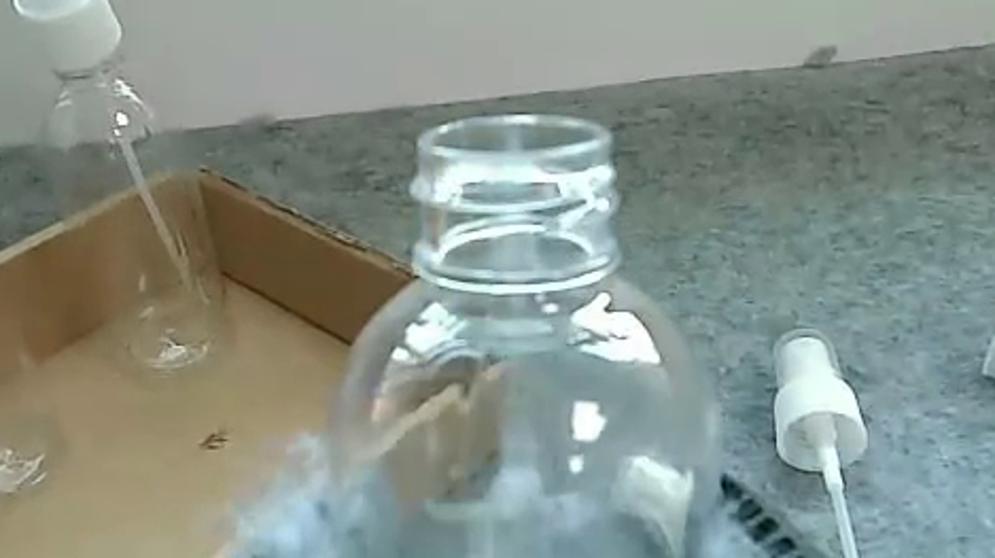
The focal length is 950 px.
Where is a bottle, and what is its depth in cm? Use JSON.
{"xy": [160, 283], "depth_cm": 30.1}
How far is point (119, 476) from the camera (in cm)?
28.4
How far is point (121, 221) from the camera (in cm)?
28.1
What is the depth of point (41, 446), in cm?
28.9
